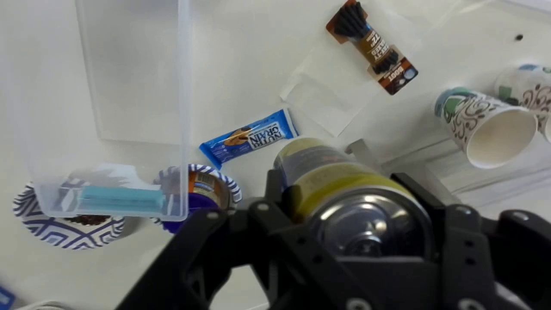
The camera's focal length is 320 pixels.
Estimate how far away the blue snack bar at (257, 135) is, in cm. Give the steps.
Physical size ~ 13.9 cm
Endpoints: (207, 158), (292, 121)
Size in pixels = sqrt((292 - 207)**2 + (158 - 121)**2) = 93 px
Depth = focal length * physical size / size in pixels = 320 * 13.9 / 93 = 47.8 cm
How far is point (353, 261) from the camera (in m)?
0.096
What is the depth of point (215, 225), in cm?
10.9
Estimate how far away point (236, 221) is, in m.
0.121
